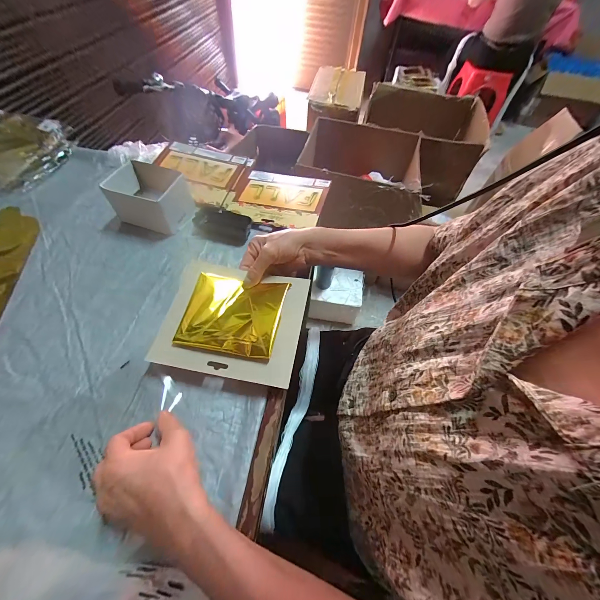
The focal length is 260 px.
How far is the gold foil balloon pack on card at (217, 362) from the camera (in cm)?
36.3
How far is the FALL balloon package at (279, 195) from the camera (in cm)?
53.6
